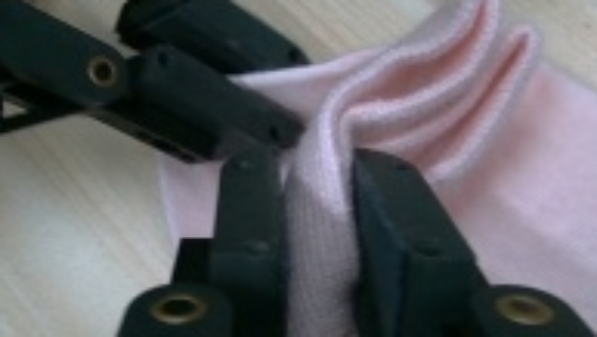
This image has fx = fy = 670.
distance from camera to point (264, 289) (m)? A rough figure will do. Around 0.07 metres.
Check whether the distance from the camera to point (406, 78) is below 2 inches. Nope
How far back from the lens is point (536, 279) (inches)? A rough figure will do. It's about 5 inches away.
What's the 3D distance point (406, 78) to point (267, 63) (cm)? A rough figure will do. Straight line: 3 centimetres.
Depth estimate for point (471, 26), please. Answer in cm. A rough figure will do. Maybe 11 centimetres.
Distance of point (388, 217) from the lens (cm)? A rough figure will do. The camera is 8 centimetres from point (388, 217).
